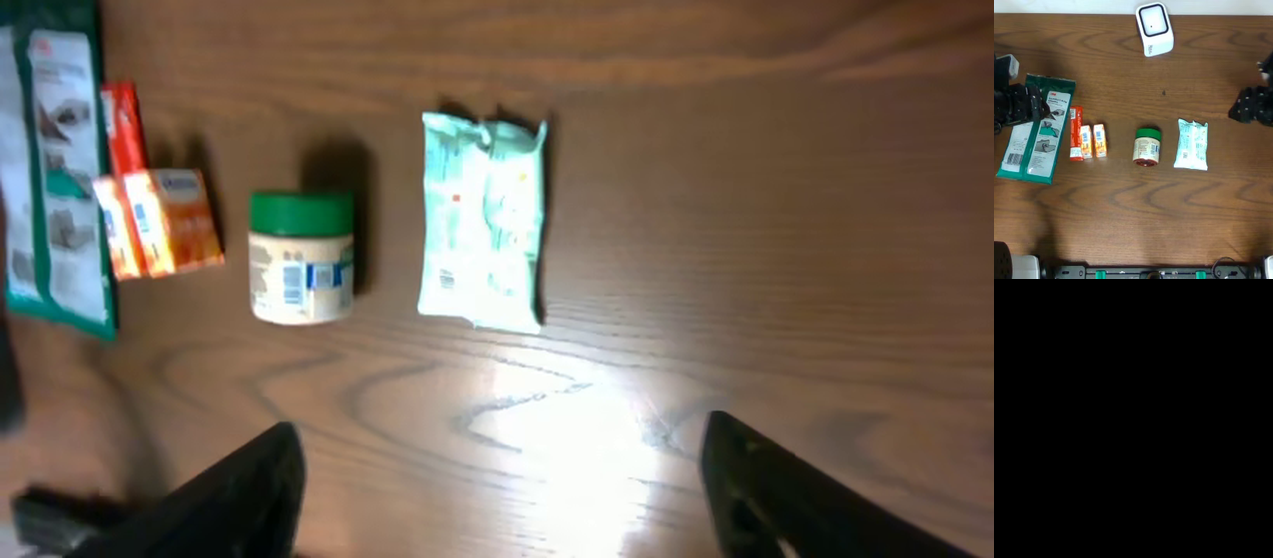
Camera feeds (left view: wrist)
The fingertips would come level with the jar at <303, 257> after a forward move of 22 cm.
The lateral move that lines the hand up with the jar at <303, 257> is 12 cm left.
